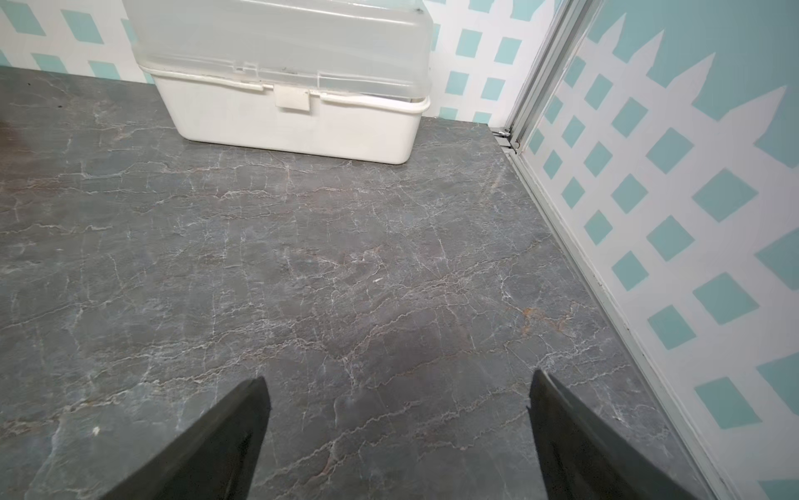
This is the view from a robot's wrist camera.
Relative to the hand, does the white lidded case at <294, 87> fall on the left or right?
Left for the white lidded case at <294, 87>.
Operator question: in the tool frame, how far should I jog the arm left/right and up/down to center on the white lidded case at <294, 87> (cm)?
You'd move 9.5 centimetres to the left and 9.2 centimetres up.
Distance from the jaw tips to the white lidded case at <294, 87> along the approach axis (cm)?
Approximately 22.9 centimetres.
